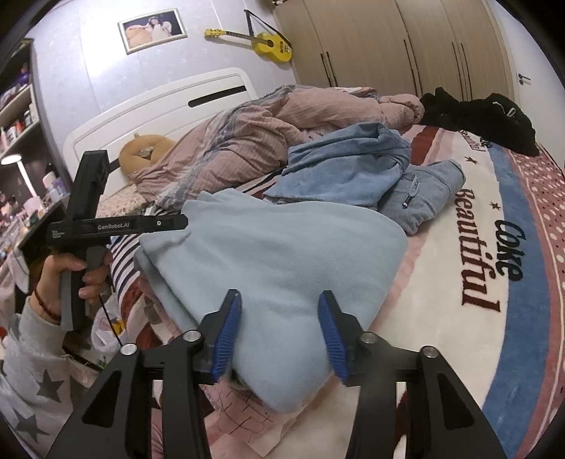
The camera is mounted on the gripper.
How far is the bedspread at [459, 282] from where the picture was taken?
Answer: 19 cm
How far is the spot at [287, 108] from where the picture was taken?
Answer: 66 cm
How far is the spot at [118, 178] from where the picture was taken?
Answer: 99 cm
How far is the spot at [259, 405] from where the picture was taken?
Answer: 11 cm
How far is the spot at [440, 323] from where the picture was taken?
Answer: 16 cm
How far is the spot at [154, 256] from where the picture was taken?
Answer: 22 cm
